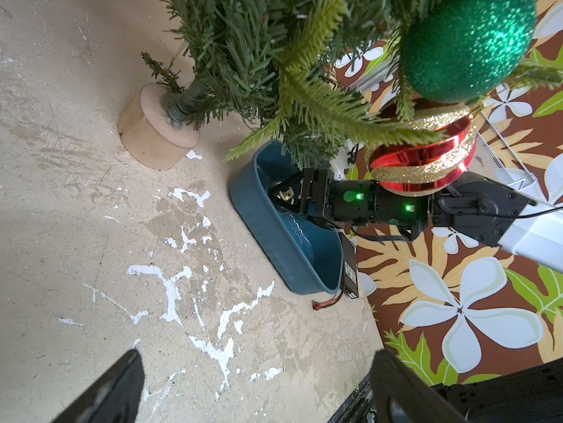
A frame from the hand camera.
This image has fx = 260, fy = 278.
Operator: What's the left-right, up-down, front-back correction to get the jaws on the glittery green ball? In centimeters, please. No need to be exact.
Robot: right by 10, up by 10, forward by 9
